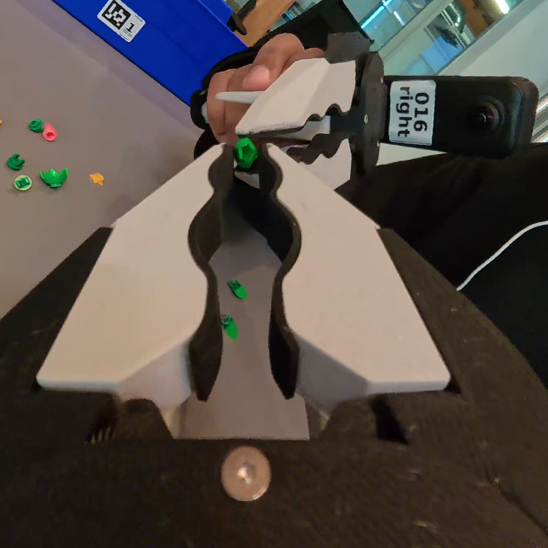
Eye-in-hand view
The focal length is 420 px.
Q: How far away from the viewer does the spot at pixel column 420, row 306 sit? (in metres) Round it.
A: About 0.08 metres.
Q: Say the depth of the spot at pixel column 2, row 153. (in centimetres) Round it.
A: About 21 centimetres.
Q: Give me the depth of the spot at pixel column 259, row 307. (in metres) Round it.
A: About 0.33 metres.
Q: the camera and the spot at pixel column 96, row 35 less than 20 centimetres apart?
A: No.
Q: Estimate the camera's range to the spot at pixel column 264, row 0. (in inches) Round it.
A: About 94 inches.
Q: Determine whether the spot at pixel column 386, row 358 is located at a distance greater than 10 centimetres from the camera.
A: No.
